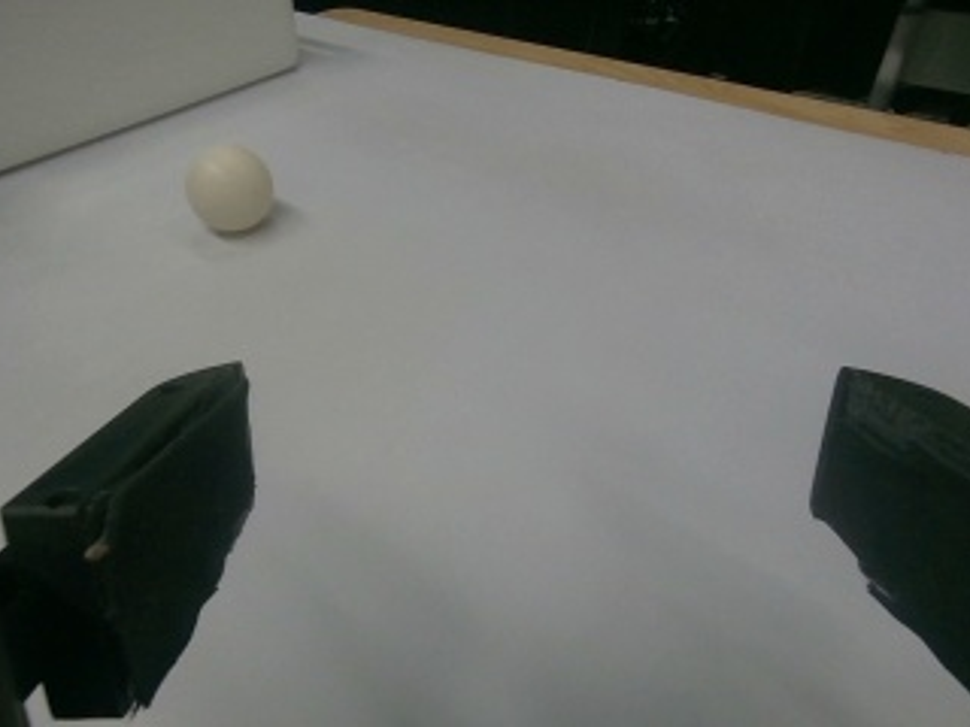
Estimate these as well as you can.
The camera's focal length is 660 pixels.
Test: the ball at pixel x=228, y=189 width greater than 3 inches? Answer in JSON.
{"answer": false}
